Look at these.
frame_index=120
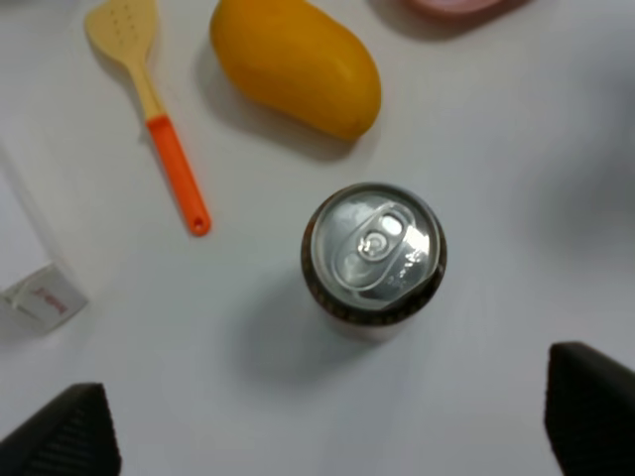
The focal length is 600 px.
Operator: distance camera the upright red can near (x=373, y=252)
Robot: About 9.8 inches
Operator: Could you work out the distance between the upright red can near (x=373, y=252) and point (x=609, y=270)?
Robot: About 6.9 inches
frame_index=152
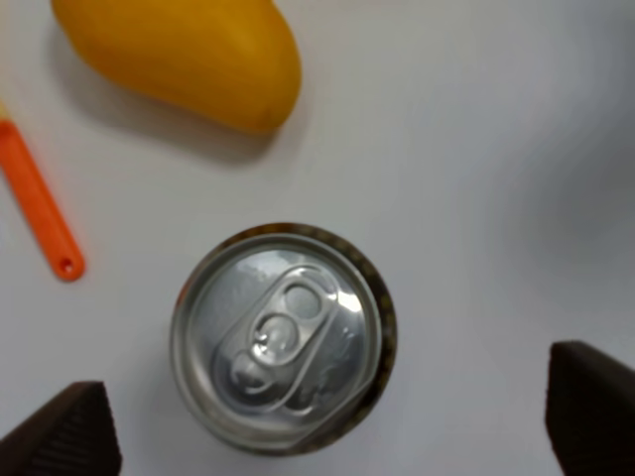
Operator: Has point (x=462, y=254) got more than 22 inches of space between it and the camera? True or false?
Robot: False
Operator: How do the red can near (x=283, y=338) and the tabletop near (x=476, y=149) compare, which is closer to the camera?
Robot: The red can
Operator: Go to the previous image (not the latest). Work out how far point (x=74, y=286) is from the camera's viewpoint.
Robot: About 13.5 inches
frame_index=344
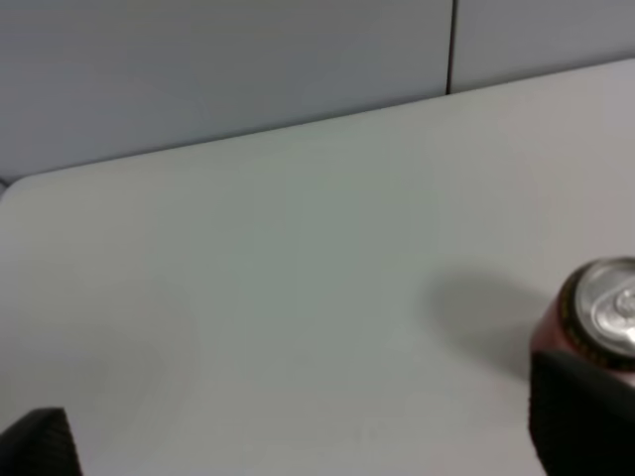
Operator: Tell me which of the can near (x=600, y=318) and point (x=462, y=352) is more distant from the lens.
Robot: Point (x=462, y=352)
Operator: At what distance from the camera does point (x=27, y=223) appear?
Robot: About 21.3 inches
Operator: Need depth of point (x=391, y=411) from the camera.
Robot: About 16.5 inches
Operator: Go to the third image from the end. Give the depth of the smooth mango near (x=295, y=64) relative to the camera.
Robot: About 13.4 inches
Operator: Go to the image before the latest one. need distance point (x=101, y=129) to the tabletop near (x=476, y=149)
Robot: About 6.8 inches
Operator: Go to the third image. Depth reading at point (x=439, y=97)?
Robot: About 20.5 inches
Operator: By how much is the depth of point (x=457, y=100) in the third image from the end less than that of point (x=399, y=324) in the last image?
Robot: 2.4 inches
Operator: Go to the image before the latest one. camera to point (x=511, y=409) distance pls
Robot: About 9.8 inches
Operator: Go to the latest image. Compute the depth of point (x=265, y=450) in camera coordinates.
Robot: About 16.6 inches
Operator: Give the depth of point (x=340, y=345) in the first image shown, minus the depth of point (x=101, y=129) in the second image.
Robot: 2.5 inches
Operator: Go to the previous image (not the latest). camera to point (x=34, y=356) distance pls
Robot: About 10.5 inches
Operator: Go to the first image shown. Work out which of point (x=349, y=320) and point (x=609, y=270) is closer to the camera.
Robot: Point (x=349, y=320)
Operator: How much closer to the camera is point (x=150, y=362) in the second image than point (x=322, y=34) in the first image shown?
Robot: 3.1 inches
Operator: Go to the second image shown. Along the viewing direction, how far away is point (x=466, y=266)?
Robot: About 10.3 inches
